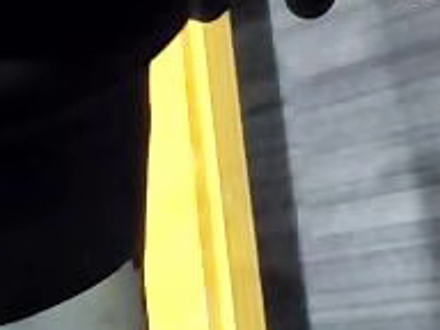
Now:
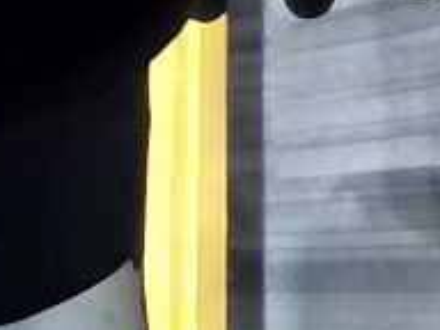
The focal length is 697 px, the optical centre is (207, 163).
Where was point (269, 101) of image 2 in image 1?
[294, 159]
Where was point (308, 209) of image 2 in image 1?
[346, 265]
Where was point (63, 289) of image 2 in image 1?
on the gripper
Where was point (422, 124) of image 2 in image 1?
out of view
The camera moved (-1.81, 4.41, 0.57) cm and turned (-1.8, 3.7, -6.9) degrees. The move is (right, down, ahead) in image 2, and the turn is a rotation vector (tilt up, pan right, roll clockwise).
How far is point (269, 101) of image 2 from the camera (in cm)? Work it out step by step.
Match in image 1: (294, 159)
Lens distortion: small
Corrected for the turn = (294, 159) rotated by (1.8, -3.7, 6.9) degrees = (250, 145)
Disparity in y = 145 - 101 = 44 px
Pixels from centre = 145 - 163 = -18 px
Depth = (focal length * move down - pixels from centre * move ahead) / disparity = (697 * 4.41 - (-18) * 0.57) / 44 = (3073.77 - (-10.26)) / 44 = 3084.03 / 44 = 70.1 cm
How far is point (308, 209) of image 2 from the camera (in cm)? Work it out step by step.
Match in image 1: (346, 265)
Lens distortion: small
Corrected for the turn = (346, 265) rotated by (1.8, -3.7, 6.9) degrees = (288, 255)
Disparity in y = 255 - 209 = 46 px
Pixels from centre = 255 - 163 = 92 px
Depth = (focal length * move down - pixels from centre * move ahead) / disparity = (697 * 4.41 - 92 * 0.57) / 46 = (3073.77 - 52.44) / 46 = 3021.33 / 46 = 65.7 cm
